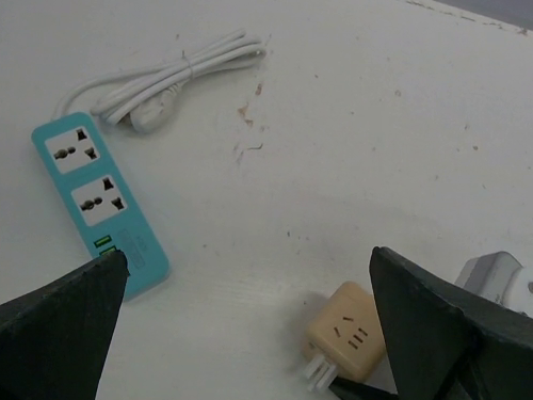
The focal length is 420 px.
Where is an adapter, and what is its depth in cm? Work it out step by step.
Position in the image: (344, 346)
Edge pixels: (331, 298), (348, 378)
Apparent size = √((348 - 331)² + (378 - 298)²) = 82 px
Actual size ≈ 5.7 cm
Depth = focal length · actual size / apparent size = 420 · 5.7 / 82 = 29.2 cm
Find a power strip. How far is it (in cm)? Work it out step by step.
Position in the image: (96, 194)
Edge pixels: (55, 120), (146, 288)
Apparent size = √((146 - 55)² + (288 - 120)²) = 191 px
Actual size ≈ 15.8 cm
Depth = focal length · actual size / apparent size = 420 · 15.8 / 191 = 34.7 cm
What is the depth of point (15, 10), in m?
0.402
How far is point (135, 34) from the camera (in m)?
0.423
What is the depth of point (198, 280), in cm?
35.5
